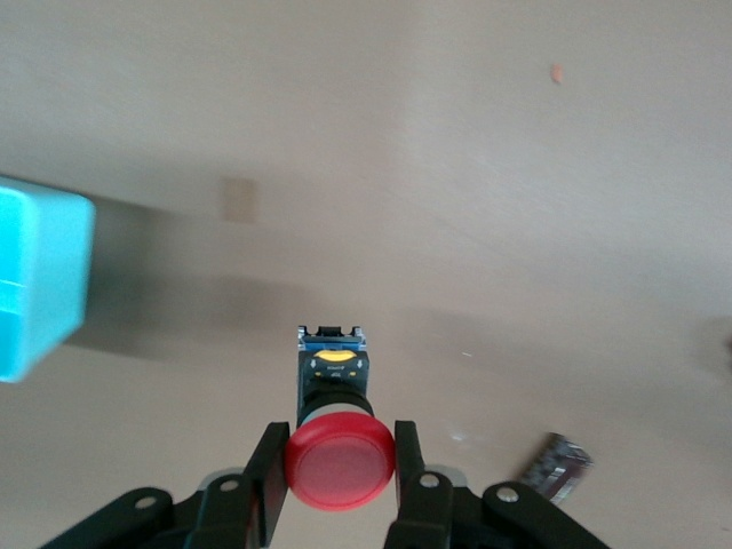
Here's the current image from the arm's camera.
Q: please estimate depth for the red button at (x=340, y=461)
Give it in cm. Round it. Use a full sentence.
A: The distance between the lens and the red button at (x=340, y=461) is 14 centimetres.
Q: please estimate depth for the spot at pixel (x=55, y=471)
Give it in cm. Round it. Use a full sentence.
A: The distance between the lens and the spot at pixel (x=55, y=471) is 34 centimetres.
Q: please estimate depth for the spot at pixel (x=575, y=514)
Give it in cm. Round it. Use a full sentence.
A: The distance between the lens and the spot at pixel (x=575, y=514) is 38 centimetres.
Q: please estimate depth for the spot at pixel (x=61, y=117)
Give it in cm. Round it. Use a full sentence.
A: The distance between the lens and the spot at pixel (x=61, y=117) is 28 centimetres.
